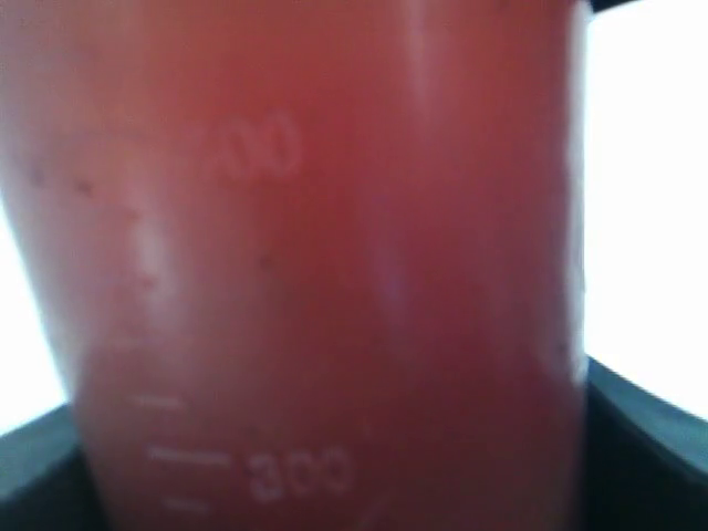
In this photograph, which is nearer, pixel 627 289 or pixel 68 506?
pixel 68 506

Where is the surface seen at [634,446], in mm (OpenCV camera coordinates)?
(37, 27, 72)

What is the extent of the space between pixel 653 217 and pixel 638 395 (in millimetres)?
283

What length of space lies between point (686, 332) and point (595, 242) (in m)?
0.067

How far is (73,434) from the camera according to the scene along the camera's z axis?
0.074 meters

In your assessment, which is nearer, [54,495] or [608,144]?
[54,495]

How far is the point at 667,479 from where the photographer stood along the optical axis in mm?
67

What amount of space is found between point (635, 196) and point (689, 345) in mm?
93

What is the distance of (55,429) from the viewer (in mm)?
75

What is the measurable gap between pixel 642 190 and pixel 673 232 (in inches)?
1.20

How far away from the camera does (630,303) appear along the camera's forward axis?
1.005 ft

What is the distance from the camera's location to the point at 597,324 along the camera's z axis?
30.2cm

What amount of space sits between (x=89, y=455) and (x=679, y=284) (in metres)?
0.321

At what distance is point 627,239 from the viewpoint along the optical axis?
0.325 meters

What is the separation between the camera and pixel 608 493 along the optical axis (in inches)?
3.11

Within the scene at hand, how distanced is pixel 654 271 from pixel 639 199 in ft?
0.150

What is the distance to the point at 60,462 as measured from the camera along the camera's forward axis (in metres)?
0.068

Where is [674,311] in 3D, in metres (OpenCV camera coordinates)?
(0.176, 0.038, 0.301)

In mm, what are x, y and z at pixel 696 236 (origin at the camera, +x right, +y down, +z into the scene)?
(199, -3, 318)

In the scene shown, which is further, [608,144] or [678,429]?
[608,144]

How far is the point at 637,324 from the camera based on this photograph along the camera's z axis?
0.300 m
